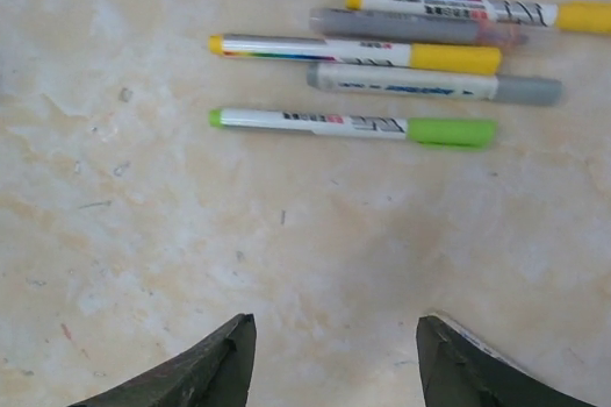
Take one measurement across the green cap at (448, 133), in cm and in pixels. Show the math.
Real span ≈ 4.2 cm
Edges: (407, 133), (495, 133)
Apparent span = 495 - 407 = 88 px
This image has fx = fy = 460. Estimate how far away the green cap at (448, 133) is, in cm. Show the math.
Depth = focal length × real span / apparent span = 460 × 4.2 / 88 = 22.0 cm
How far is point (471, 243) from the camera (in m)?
0.24
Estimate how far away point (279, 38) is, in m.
0.22
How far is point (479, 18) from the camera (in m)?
0.21
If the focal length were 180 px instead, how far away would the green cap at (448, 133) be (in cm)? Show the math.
Depth = focal length × real span / apparent span = 180 × 4.2 / 88 = 8.6 cm
